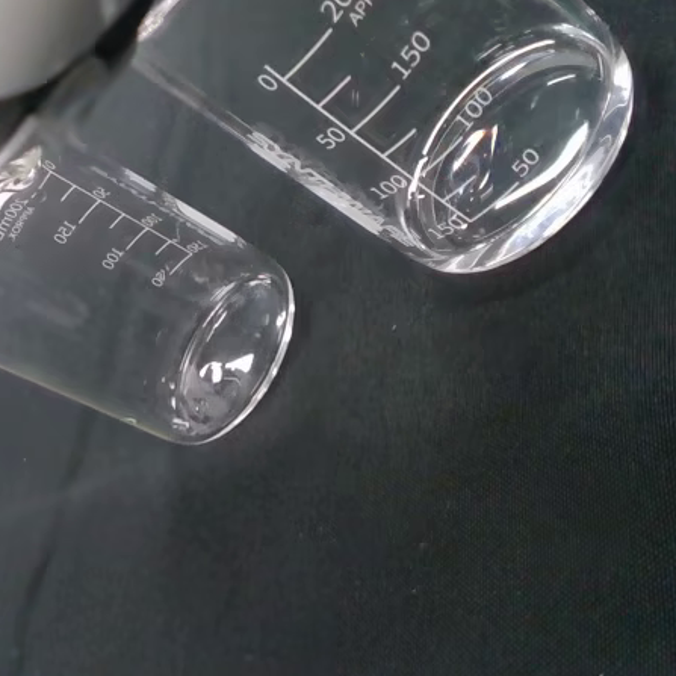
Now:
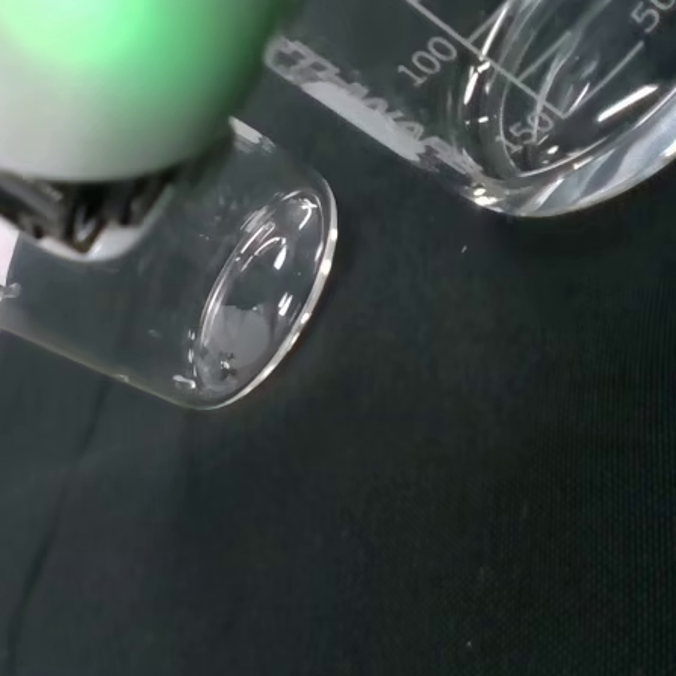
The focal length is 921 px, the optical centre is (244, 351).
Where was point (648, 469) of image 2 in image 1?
[520, 473]
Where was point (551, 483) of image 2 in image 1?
[462, 485]
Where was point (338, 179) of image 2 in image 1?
[290, 266]
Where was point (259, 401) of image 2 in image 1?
[239, 437]
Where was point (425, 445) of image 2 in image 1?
[376, 464]
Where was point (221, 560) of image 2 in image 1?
[219, 556]
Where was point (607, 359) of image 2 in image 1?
[494, 405]
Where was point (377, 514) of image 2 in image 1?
[344, 514]
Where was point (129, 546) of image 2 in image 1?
[131, 554]
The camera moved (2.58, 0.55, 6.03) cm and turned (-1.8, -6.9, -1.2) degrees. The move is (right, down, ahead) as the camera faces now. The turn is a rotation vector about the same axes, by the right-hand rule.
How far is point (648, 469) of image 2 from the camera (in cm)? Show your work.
In image 1: (520, 473)
Lens distortion: small
With the camera's turn undone = (520, 473) rotated by (1.8, 6.9, 1.2) degrees = (642, 456)
Parallax in y = 456 − 469 = -13 px
Pixels from centre = 456 − 351 = 105 px
Depth = (focal length × move down − pixels from centre × move ahead) / parallax = (921 × 0.55 − 105 × 6.03) / (-13) = (506.55 − 633.15) / (-13) = -126.6 / (-13) = 9.7 cm
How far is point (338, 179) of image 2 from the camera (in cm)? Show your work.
In image 1: (290, 266)
Lens distortion: small
With the camera's turn undone = (290, 266) rotated by (1.8, 6.9, 1.2) degrees = (405, 238)
Parallax in x = 405 − 338 = 67 px
Pixels from centre = 405 − 244 = 161 px
Depth = (focal length × move right − pixels from centre × move ahead) / parallax = (921 × 2.58 − 161 × 6.03) / 67 = (2376.18 − 970.83) / 67 = 1405.35 / 67 = 21.0 cm
